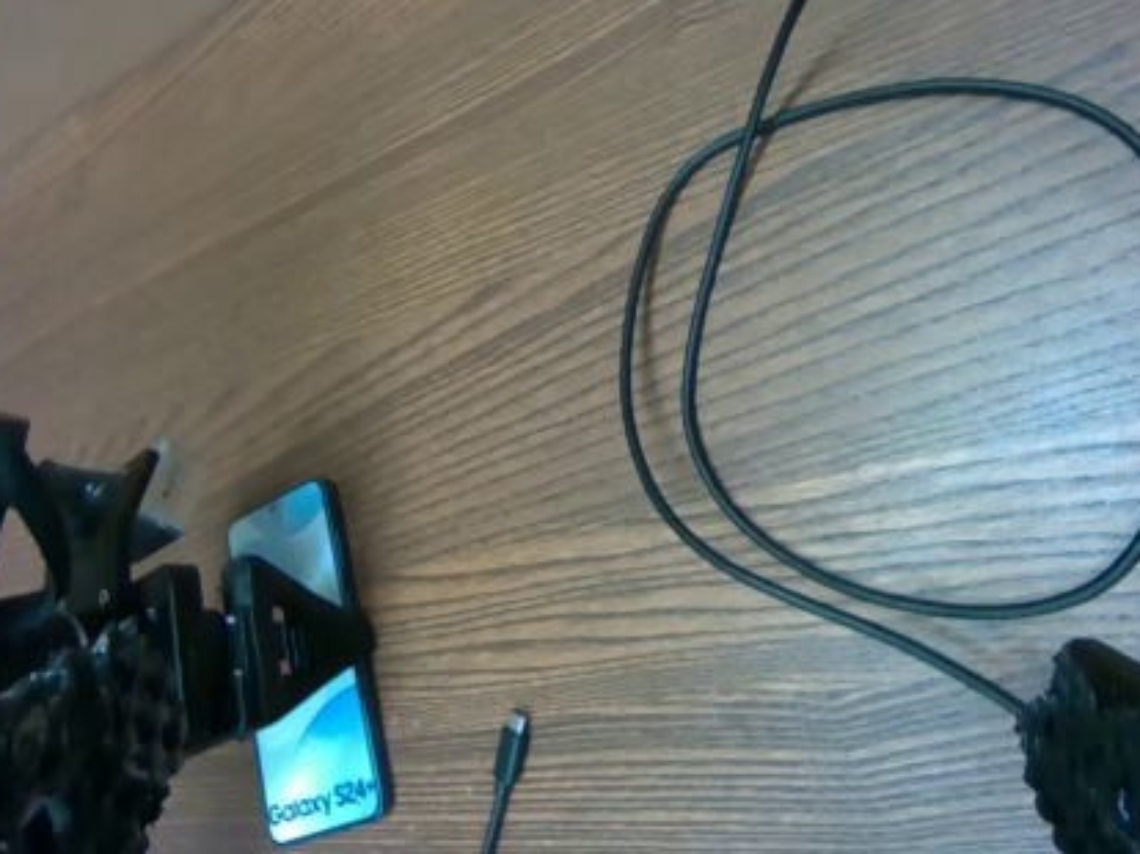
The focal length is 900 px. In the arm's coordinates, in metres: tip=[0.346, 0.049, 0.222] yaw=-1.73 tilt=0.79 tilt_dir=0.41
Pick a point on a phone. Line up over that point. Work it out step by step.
Phone: pixel (323, 747)
Where the gripper would land: (955, 590)
Gap right in the picture ≈ -0.275 m
Gap up in the picture ≈ -0.075 m
Picture right, in the arm's axes = (cos(yaw), sin(yaw)) = (cos(-1.73), sin(-1.73)) = (-0.159, -0.987)
Picture up, in the arm's axes = (-sin(yaw), cos(yaw)) = (0.987, -0.159)
Move = gap right × picture right + gap up × picture up = -0.275 × (-0.159, -0.987) + (-0.075) × (0.987, -0.159) = (-0.030, 0.283) m
Target = tip + move = (0.346, 0.049) + (-0.030, 0.283) = (0.316, 0.332) m
Length of the move = √((-0.030)² + 0.283²) = 0.285 m
Lined up already (within 0.02 m)? 0.285 ≥ 0.02, so no
